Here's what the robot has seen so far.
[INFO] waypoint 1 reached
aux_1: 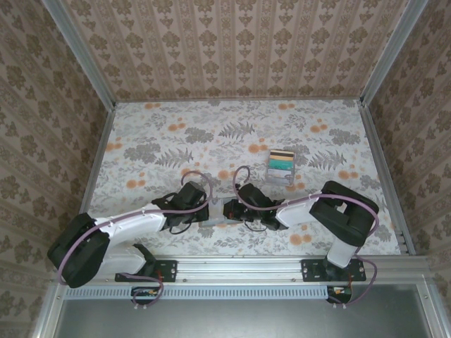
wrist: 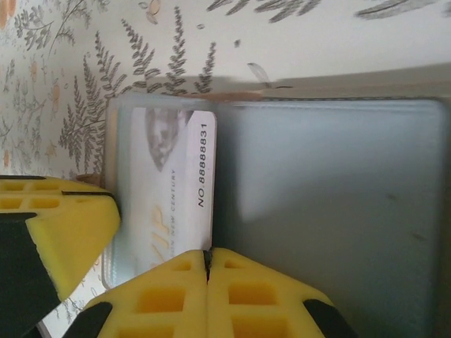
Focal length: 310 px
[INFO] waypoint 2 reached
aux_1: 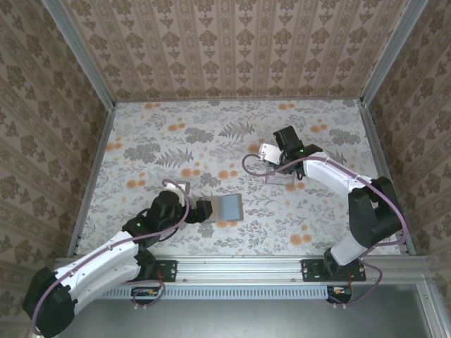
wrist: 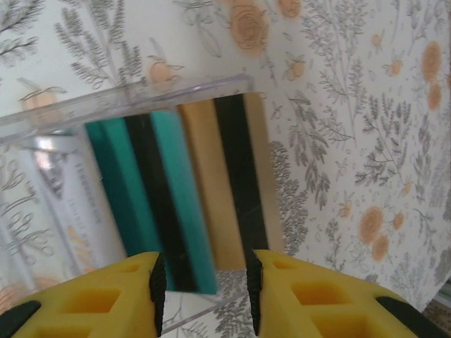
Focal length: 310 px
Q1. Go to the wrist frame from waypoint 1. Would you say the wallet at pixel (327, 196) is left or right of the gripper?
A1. right

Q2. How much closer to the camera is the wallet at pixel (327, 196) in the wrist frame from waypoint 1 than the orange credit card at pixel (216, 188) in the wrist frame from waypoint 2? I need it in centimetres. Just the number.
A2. 6.1

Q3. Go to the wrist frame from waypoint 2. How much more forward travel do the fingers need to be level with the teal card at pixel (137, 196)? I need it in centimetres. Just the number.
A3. 3.8

